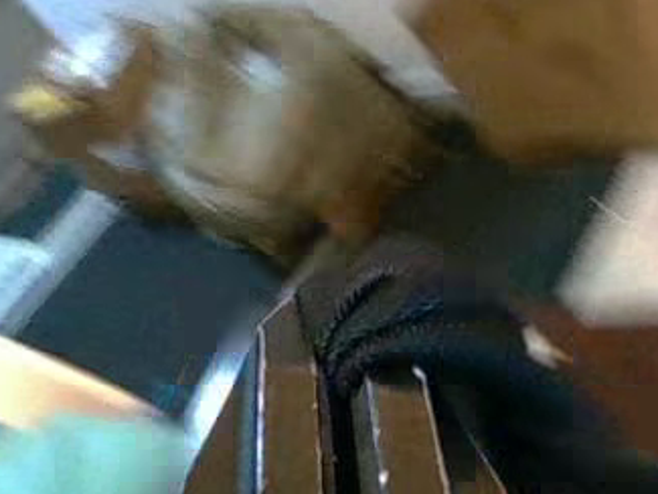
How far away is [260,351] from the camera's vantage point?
3.48 inches

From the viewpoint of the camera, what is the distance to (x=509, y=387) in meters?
0.094

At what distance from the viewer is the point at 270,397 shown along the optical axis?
3.16 inches

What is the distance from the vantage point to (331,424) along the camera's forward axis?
0.265 feet

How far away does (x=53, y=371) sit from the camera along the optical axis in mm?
789

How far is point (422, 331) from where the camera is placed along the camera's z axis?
0.089m

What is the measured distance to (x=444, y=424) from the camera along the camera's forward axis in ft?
0.268
